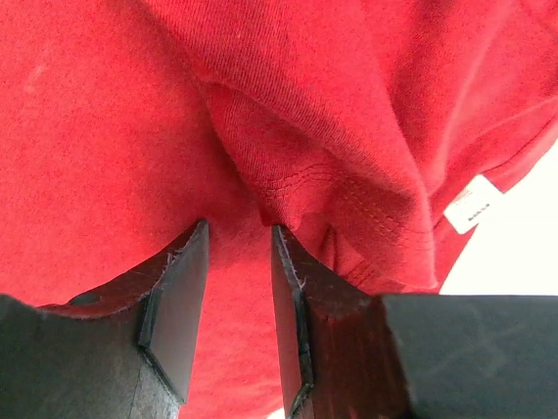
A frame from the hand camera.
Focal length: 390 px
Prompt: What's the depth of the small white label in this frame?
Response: 186 millimeters

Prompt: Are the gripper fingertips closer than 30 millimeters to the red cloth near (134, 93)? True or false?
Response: false

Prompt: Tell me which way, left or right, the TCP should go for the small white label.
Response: right

